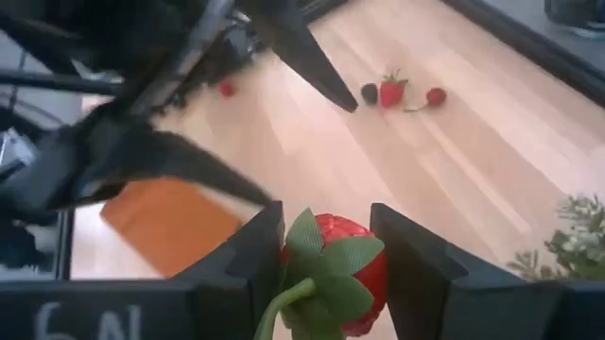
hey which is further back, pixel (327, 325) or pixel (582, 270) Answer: pixel (582, 270)
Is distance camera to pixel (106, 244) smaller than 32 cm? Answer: No
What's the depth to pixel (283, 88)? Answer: 51.0 cm or so.
